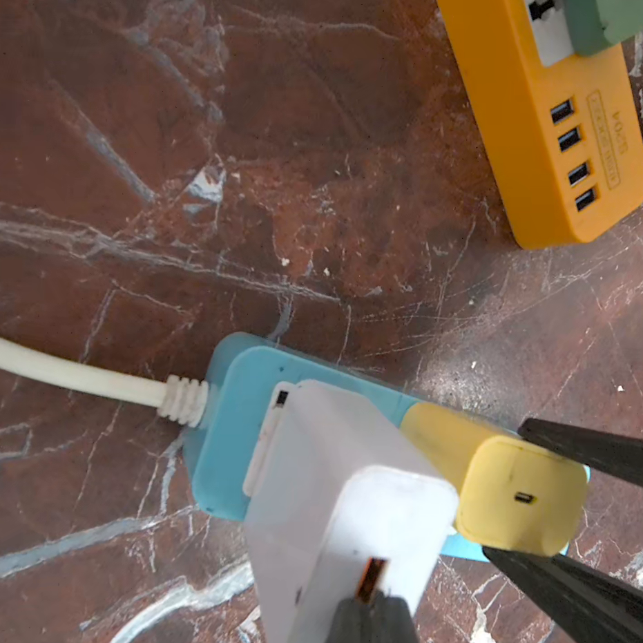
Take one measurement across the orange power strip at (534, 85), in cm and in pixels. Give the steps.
Physical span: about 5.8 cm
Edge pixels: (471, 106), (623, 56)
Span in pixels = sqrt((623 - 471)^2 + (106 - 56)^2) = 160 px
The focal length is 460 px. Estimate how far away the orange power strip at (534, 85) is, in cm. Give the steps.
Depth = focal length * physical span / span in pixels = 460 * 5.8 / 160 = 16.7 cm
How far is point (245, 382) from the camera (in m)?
0.131
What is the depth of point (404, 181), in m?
0.178
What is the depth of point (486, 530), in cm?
12.2
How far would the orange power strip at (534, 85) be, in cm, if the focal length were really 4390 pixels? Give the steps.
Depth = focal length * physical span / span in pixels = 4390 * 5.8 / 160 = 159.1 cm
